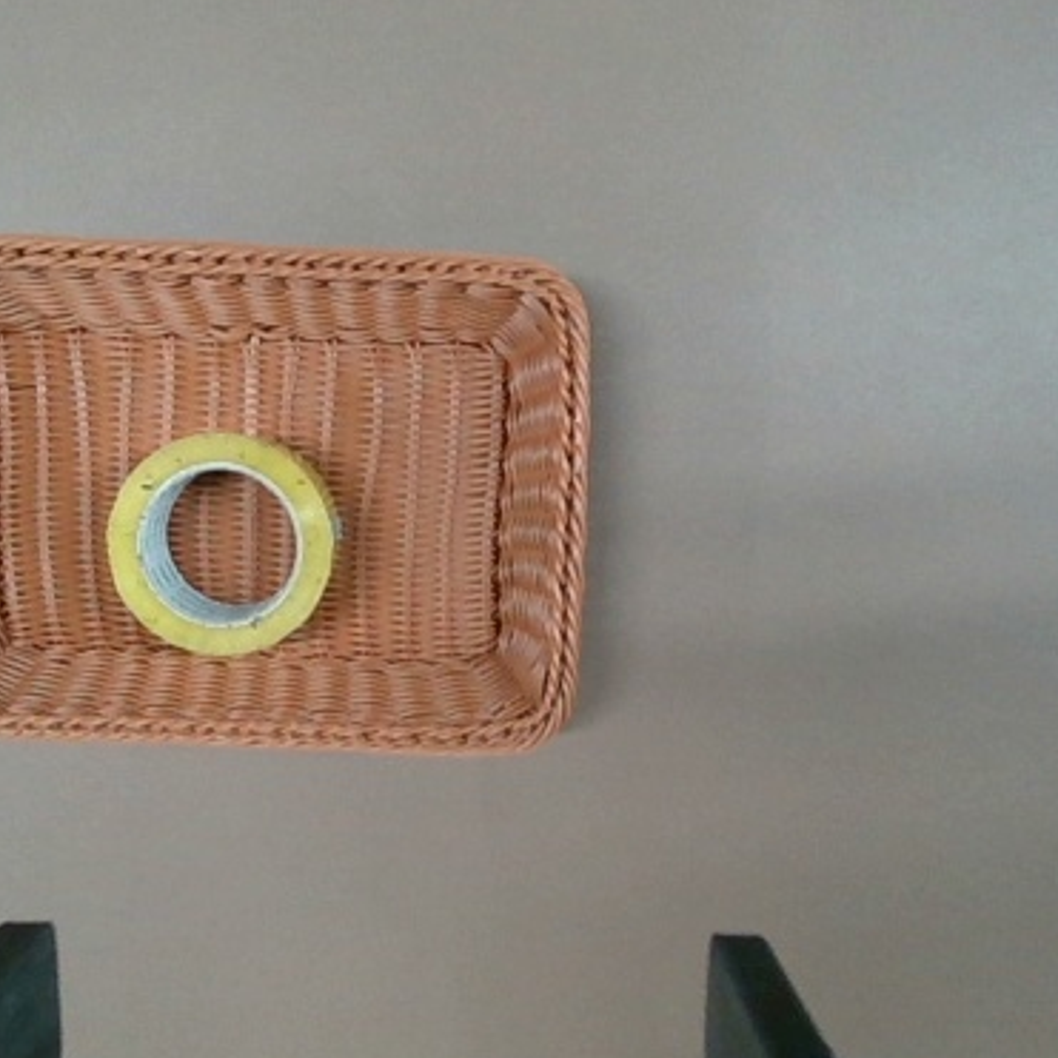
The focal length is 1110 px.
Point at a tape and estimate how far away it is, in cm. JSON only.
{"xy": [135, 546], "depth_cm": 55.9}
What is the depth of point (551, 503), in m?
0.559
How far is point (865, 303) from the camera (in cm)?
60.3
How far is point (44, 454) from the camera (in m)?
0.600
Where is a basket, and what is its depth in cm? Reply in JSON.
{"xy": [232, 260], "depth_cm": 53.5}
